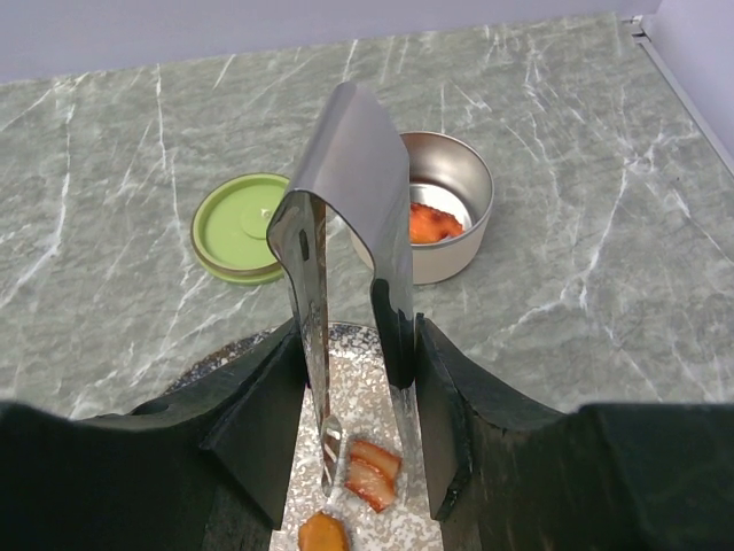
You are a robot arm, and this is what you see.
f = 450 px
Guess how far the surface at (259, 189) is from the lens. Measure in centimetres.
approx. 42.0 cm
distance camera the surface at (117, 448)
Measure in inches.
approx. 1.8 in
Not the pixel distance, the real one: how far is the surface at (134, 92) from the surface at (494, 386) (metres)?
approx. 0.572 m
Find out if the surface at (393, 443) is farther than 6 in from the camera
yes
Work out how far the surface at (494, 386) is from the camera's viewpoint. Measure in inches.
approx. 3.5 in
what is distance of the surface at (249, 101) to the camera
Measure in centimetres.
approx. 49.8 cm
